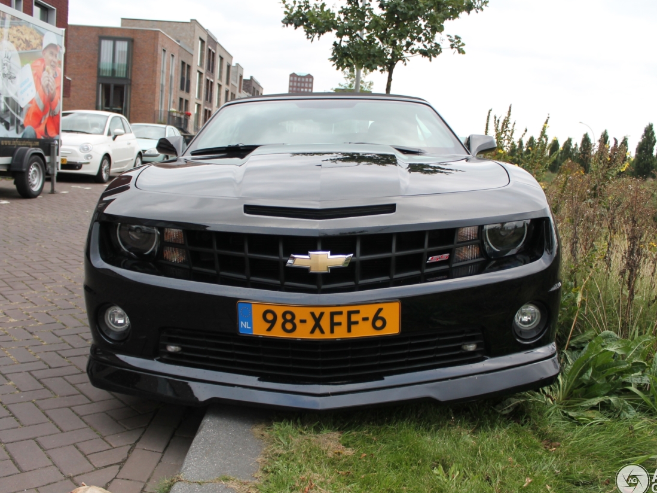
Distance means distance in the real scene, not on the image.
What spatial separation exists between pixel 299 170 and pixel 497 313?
0.98 metres

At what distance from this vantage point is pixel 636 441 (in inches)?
85.9

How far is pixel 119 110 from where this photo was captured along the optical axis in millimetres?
46500

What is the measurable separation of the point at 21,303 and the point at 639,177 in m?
4.87

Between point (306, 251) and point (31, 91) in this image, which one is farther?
point (31, 91)

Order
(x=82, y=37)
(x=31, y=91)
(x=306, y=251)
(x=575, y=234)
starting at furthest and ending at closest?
(x=82, y=37)
(x=31, y=91)
(x=575, y=234)
(x=306, y=251)

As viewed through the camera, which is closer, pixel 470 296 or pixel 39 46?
pixel 470 296

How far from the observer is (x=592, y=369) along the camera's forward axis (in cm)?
263

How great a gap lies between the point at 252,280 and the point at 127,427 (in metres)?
0.94

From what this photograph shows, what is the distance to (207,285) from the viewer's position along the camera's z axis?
2195 mm

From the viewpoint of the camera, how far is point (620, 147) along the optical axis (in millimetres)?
4231

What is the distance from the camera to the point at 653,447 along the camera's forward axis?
2.15 m

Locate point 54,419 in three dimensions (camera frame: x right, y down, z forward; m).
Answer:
(-1.19, 0.75, 2.57)

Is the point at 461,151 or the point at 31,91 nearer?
the point at 461,151

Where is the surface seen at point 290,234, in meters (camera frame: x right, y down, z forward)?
(-0.13, -0.04, 2.09)

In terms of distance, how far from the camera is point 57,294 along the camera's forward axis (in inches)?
178

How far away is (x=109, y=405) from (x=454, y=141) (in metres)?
2.38

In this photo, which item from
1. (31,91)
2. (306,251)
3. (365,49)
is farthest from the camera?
(365,49)

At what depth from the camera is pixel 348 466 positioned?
2.00 meters

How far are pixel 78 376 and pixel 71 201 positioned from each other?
830 centimetres

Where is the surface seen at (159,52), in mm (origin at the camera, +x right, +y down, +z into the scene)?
(-13245, -15134, 46484)

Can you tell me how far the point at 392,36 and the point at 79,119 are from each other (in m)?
7.85

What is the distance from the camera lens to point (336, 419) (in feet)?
7.69
